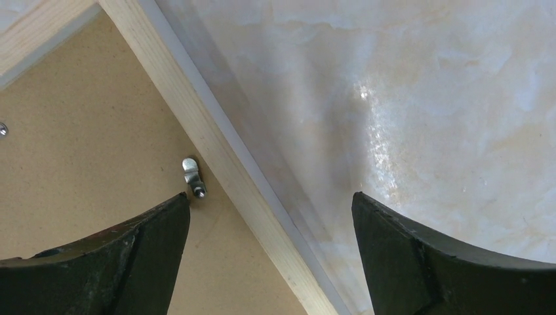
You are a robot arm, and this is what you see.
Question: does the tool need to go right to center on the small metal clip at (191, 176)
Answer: No

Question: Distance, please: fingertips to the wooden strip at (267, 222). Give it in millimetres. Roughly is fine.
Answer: 13 mm

